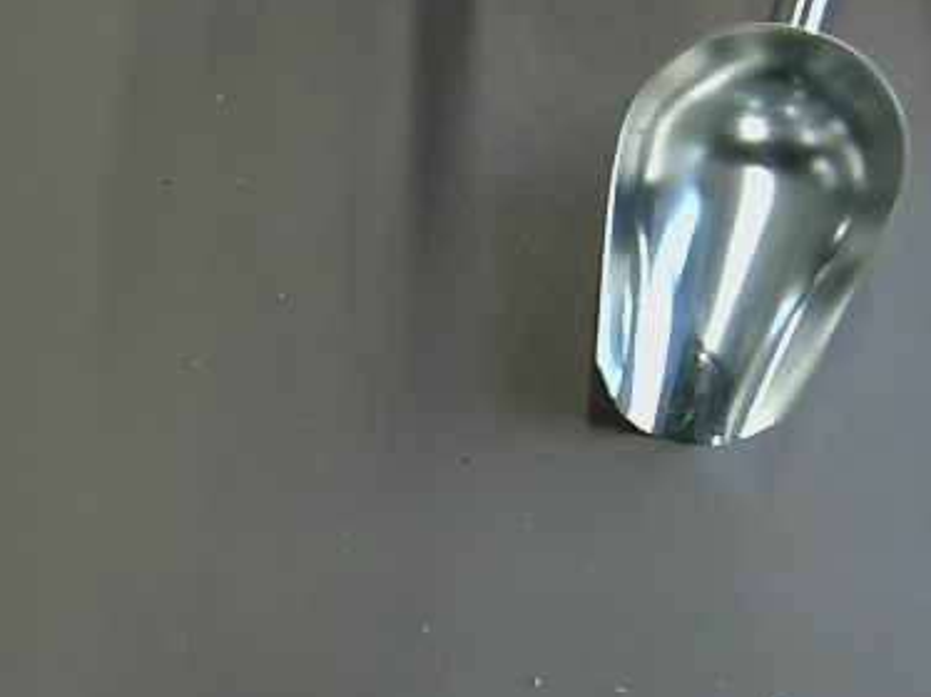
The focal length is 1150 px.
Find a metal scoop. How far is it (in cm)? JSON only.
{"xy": [738, 257], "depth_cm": 41.6}
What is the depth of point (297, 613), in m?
0.42
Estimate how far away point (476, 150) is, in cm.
46.1
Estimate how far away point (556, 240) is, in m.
0.45
